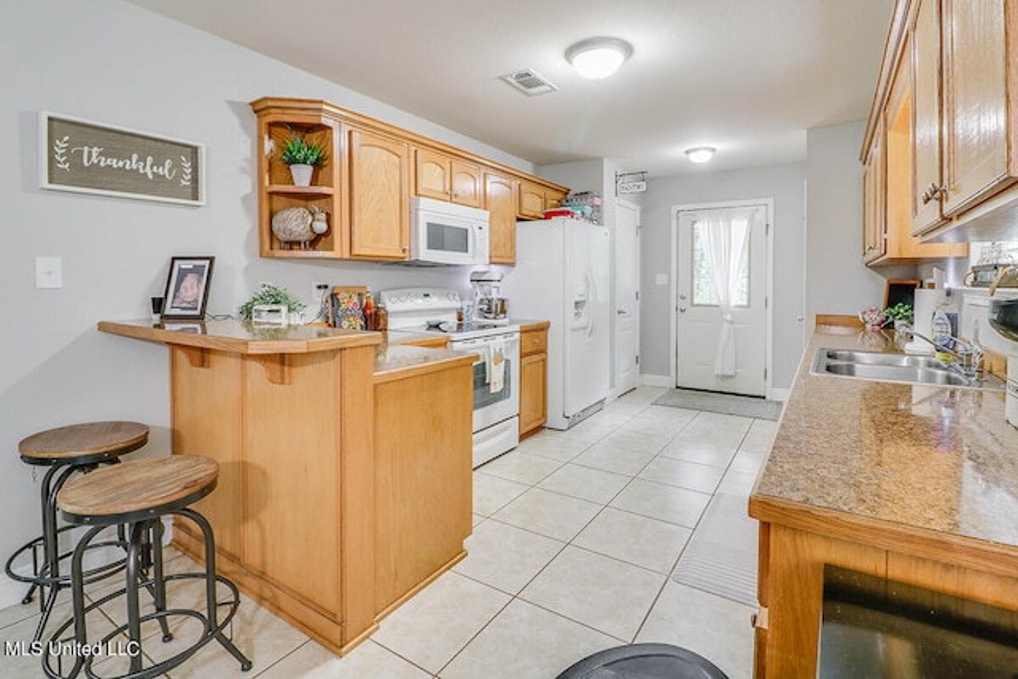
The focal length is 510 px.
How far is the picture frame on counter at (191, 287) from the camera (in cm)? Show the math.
Opposite edges: (192, 256), (182, 319)
True span ≈ 29.6 cm
Apparent span = √((192 - 182)² + (319 - 256)²) = 64 px
Depth = focal length · true span / apparent span = 510 · 29.6 / 64 = 235.9 cm
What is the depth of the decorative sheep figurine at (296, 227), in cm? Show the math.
Opposite edges: (270, 227), (312, 227)
True span ≈ 22.3 cm
Apparent span = 312 - 270 = 42 px
Depth = focal length · true span / apparent span = 510 · 22.3 / 42 = 270.8 cm
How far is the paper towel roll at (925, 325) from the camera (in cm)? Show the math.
Opposite edges: (931, 288), (920, 354)
True span ≈ 32.9 cm
Apparent span = √((931 - 920)² + (354 - 288)²) = 67 px
Depth = focal length · true span / apparent span = 510 · 32.9 / 67 = 250.4 cm
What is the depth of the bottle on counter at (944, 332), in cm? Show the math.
Opposite edges: (937, 306), (947, 360)
True span ≈ 23.2 cm
Apparent span = √((947 - 937)² + (360 - 306)²) = 55 px
Depth = focal length · true span / apparent span = 510 · 23.2 / 55 = 215.1 cm
